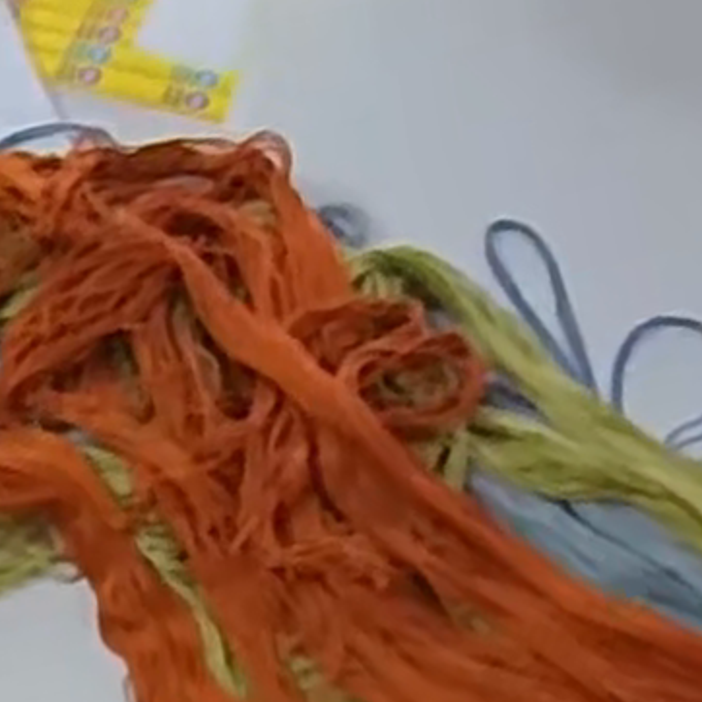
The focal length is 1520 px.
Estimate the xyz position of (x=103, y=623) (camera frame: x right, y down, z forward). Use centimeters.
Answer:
(-8.2, 8.9, 50.7)

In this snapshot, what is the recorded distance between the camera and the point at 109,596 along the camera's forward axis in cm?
51.0

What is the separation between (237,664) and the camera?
0.496 meters

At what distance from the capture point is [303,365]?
528 mm

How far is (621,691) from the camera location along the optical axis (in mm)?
488

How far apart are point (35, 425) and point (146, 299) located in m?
0.060

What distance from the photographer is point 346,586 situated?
49.2cm

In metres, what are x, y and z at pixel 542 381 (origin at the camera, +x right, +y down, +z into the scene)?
(0.070, 0.010, 0.578)

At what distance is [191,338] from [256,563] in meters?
0.087

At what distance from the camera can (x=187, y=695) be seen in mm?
490

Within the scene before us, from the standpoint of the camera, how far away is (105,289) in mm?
539

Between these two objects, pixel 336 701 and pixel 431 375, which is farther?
pixel 431 375

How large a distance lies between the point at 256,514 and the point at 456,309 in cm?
13.5

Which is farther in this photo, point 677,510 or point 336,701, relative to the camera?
point 677,510

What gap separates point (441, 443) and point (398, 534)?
0.055m

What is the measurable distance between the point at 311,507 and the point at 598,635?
97mm

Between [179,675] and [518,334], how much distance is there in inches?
7.53

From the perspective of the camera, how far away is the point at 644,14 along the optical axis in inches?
31.56

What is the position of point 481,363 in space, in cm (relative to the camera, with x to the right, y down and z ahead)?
(4.9, 0.4, 58.3)

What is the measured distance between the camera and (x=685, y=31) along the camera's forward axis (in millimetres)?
793
